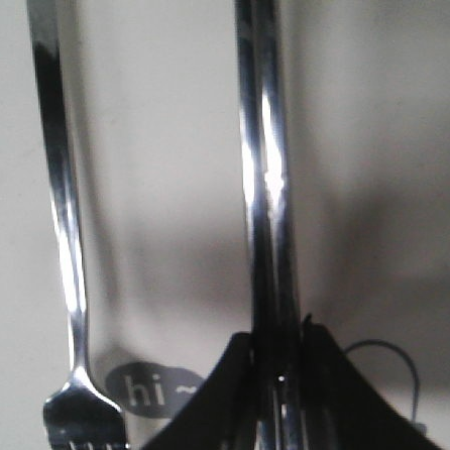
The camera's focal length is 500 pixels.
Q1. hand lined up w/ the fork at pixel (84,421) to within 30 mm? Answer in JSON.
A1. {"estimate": false}

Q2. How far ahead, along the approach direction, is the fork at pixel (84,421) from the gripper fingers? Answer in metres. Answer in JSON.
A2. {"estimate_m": 0.009}

